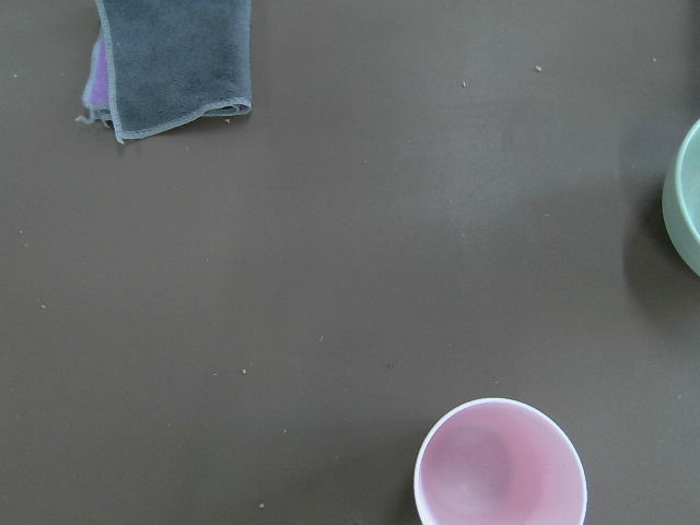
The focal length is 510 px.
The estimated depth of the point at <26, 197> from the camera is 37.6 cm.
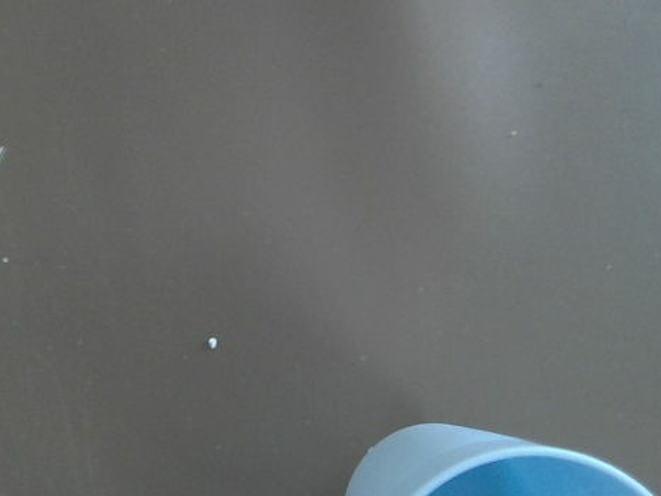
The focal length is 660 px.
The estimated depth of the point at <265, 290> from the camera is 23.3 cm.
